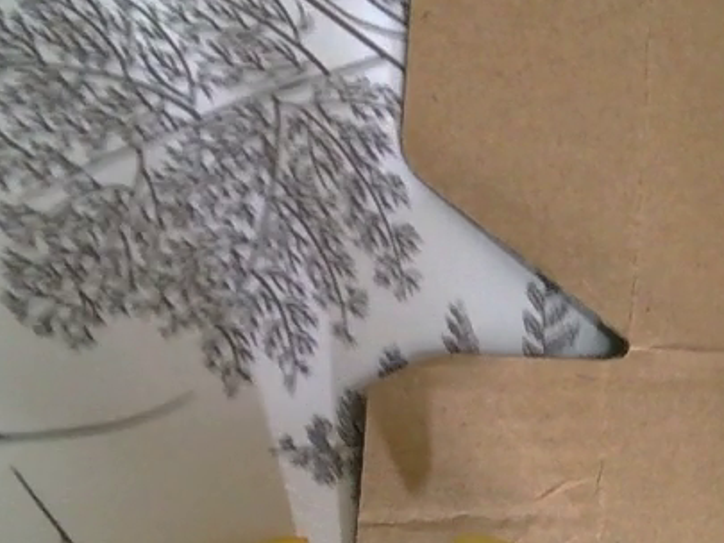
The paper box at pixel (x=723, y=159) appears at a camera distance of 5 inches.
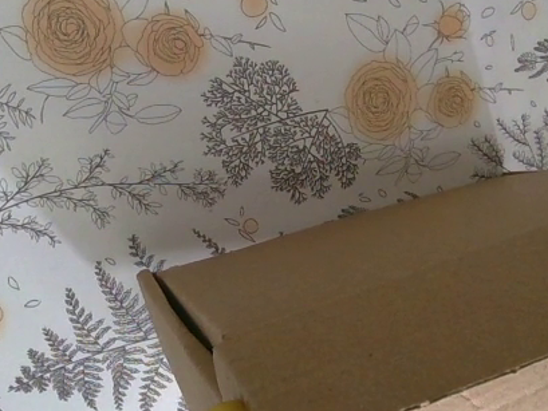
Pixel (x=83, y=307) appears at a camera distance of 9 inches.
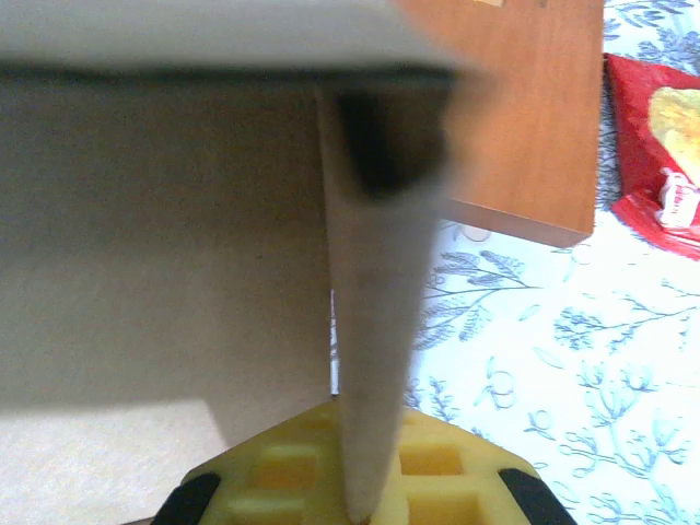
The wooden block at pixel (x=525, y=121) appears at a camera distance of 7 inches.
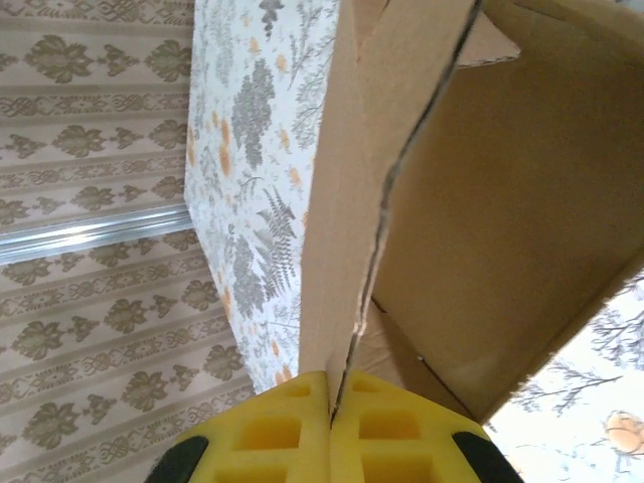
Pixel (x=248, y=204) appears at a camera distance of 19 inches.
